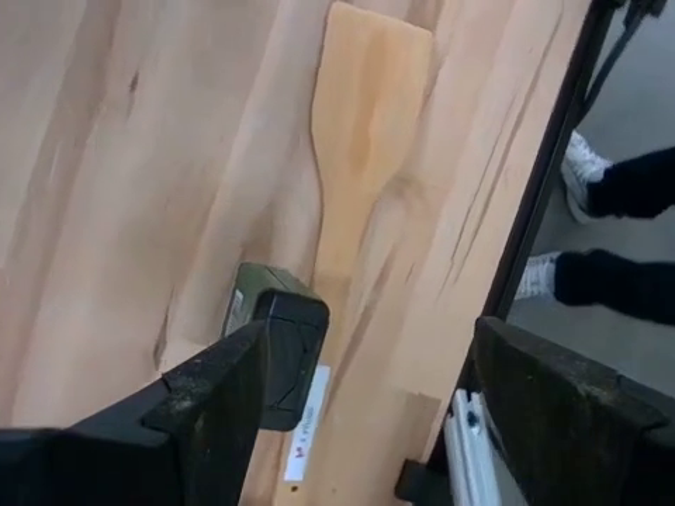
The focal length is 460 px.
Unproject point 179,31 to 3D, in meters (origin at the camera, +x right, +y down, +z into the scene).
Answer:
(-0.081, -0.113, 0.231)

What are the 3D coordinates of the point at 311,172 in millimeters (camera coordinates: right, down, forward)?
(-15, -46, 261)

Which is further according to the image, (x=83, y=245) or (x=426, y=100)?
(x=426, y=100)

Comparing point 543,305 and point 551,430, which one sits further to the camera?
point 543,305

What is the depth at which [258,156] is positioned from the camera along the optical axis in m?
0.251

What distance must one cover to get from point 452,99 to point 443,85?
1.0 centimetres

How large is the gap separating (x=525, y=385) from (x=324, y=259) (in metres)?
0.192

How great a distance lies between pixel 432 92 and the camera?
10.91 inches

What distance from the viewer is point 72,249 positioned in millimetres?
228

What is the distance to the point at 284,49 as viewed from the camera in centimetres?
24.8

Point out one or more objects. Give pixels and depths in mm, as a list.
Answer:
- wooden spatula (356, 155): 265 mm

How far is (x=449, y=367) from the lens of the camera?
0.307m

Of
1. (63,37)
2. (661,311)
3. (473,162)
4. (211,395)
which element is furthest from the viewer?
(661,311)

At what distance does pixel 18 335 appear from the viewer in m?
0.225

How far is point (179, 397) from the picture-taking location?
0.066 metres

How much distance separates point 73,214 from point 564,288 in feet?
3.704

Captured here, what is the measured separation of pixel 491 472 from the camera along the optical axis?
11.04 inches

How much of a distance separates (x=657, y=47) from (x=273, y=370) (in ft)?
4.882
